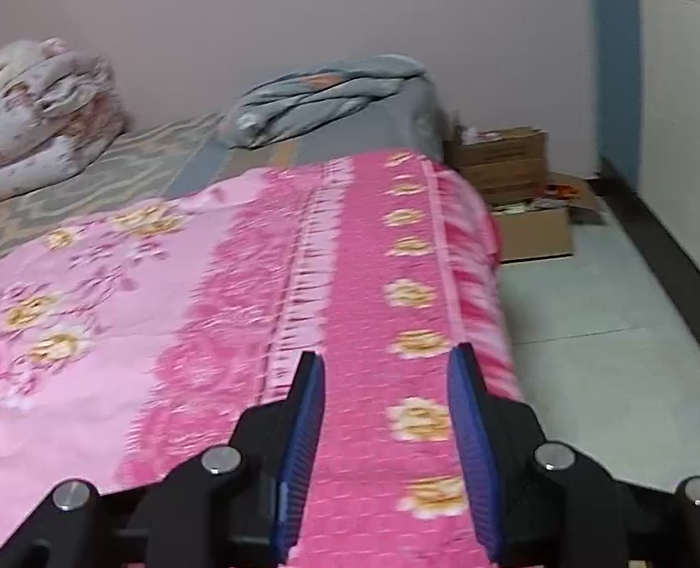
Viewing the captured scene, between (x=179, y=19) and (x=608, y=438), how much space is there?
188.2 cm

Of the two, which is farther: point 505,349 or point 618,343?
point 618,343

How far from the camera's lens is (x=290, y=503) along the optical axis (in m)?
0.081

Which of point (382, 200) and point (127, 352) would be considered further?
point (382, 200)

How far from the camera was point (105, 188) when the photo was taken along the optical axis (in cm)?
128.3

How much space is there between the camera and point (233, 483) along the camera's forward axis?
7.8 centimetres

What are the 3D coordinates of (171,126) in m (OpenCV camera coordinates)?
(-0.673, -0.572, 1.723)

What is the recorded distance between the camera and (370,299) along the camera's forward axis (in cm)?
54.0

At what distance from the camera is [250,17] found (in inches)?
61.65

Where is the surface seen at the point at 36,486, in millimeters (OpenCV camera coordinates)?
(-296, 196, 377)

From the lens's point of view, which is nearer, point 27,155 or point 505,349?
point 505,349

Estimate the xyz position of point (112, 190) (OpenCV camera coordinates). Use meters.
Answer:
(-0.655, -0.244, 1.253)

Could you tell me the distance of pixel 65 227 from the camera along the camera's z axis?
90.5cm

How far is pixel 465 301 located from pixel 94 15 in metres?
1.878

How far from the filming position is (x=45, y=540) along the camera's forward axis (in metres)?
0.061

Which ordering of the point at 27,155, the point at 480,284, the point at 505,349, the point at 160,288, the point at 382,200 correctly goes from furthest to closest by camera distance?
the point at 27,155 → the point at 382,200 → the point at 160,288 → the point at 480,284 → the point at 505,349

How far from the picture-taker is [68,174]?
144.9cm

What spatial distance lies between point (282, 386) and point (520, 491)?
395 mm

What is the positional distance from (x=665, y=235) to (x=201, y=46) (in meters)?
1.679

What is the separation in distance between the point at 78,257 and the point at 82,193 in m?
0.634

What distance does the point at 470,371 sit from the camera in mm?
110

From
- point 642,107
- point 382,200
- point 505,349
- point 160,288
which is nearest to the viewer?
point 505,349

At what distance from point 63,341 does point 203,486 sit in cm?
61.0
